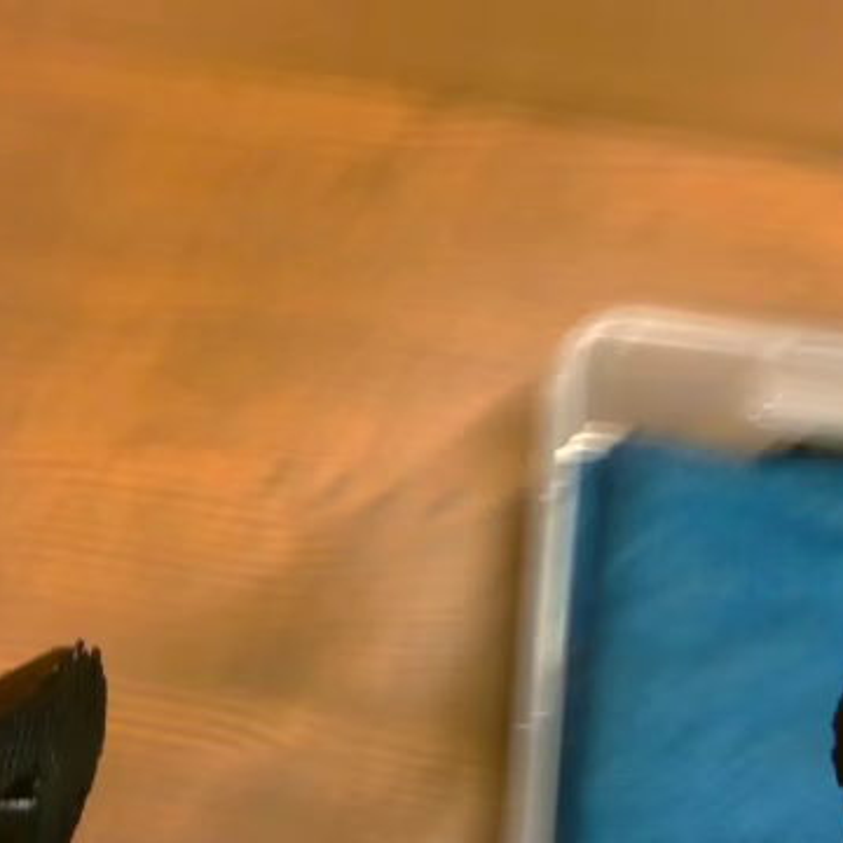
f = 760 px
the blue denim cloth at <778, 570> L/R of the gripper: right
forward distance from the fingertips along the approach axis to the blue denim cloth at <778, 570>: 16.5 cm
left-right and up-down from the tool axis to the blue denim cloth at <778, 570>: right 11.9 cm / down 10.6 cm
